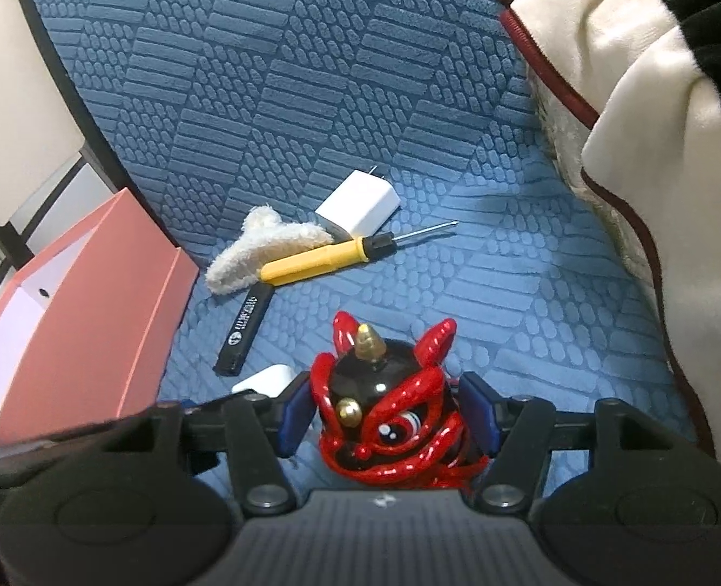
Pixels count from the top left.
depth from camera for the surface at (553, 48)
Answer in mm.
approx. 168 millimeters
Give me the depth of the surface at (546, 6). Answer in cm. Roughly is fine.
approx. 16 centimeters
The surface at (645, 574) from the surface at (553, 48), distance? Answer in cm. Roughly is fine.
approx. 23 centimeters
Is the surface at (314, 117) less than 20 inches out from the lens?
yes
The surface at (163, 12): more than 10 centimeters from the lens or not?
yes
